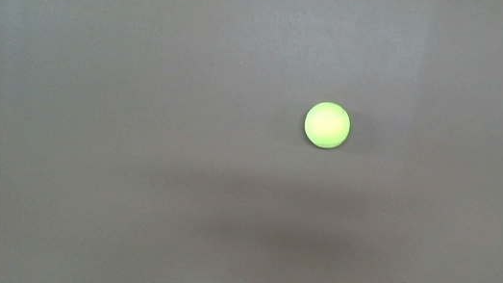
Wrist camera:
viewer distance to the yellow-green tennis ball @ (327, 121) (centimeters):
52.7
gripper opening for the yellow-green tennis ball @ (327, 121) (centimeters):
6.3
